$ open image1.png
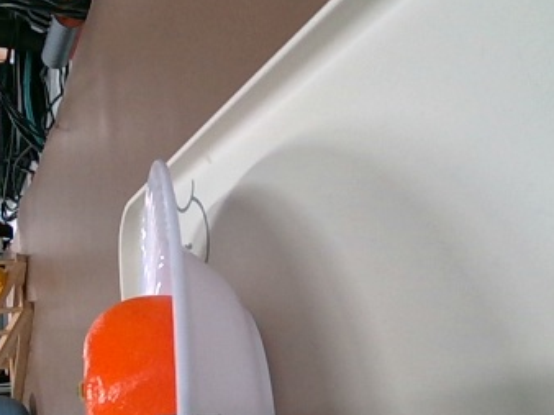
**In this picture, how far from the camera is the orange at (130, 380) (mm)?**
210 mm

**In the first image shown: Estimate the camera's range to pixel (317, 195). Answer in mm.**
223 mm

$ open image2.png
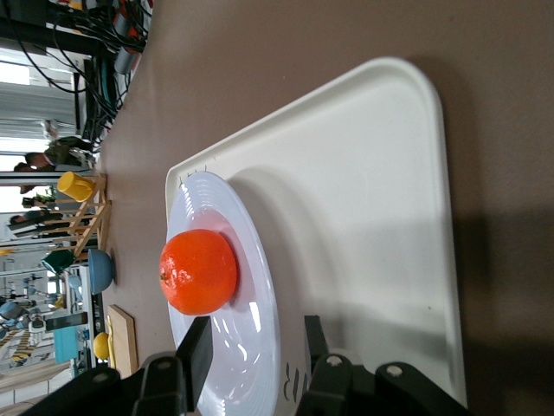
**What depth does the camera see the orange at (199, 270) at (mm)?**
268 mm

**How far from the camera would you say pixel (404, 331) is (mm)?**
163 mm

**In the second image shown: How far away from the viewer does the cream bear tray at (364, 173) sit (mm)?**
179 mm

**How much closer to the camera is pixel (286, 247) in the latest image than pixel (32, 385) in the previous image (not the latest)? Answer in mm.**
705 mm

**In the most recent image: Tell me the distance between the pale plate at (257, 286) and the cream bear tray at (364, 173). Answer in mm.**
103 mm

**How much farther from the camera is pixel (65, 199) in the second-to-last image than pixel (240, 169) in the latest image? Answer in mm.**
405 mm

